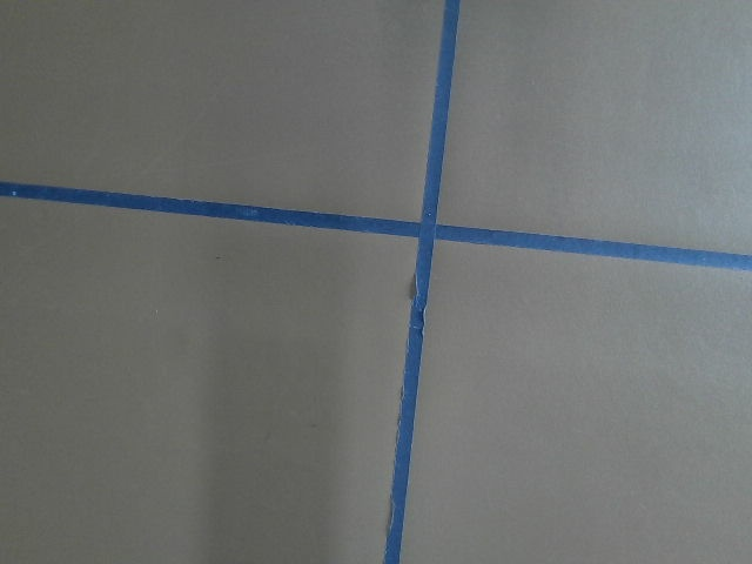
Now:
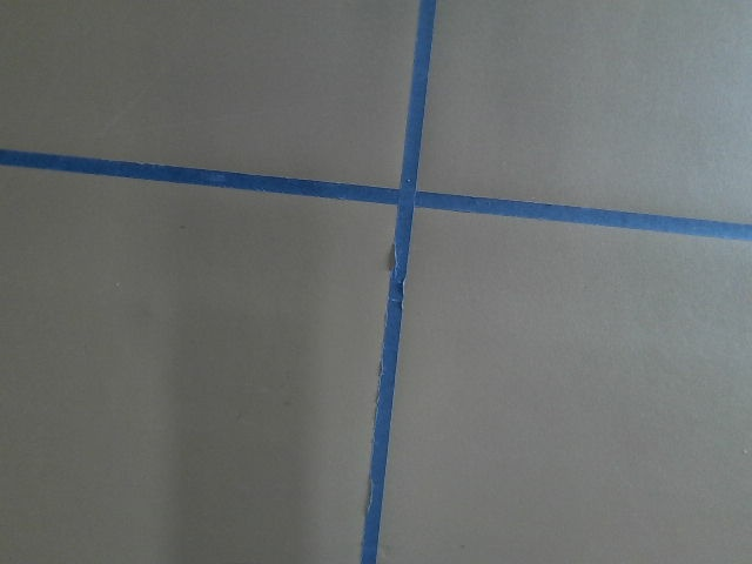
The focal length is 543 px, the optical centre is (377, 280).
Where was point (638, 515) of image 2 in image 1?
[654, 538]
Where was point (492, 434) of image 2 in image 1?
[510, 457]
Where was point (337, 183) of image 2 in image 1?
[362, 217]
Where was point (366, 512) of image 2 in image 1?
[388, 532]
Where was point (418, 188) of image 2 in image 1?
[438, 222]
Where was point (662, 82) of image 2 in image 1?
[670, 122]
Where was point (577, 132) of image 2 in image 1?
[589, 168]
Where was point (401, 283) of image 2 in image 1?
[422, 311]
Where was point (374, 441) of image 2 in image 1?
[396, 462]
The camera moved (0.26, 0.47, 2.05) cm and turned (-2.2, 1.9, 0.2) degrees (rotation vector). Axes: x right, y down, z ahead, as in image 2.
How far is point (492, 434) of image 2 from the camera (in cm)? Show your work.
In image 1: (510, 457)
Lens distortion: small
Without the rotation = (510, 457) rotated by (2.2, -1.9, -0.2) degrees = (490, 433)
Disparity in x = 490 - 492 = -2 px, too small to triangulate
Depth ≈ 34.8 cm
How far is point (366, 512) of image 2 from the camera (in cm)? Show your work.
In image 1: (388, 532)
Lens distortion: small
Without the rotation = (388, 532) rotated by (2.2, -1.9, -0.2) degrees = (371, 507)
Disparity in x = 371 - 366 = 5 px, too small to triangulate
Depth ≈ 35.1 cm
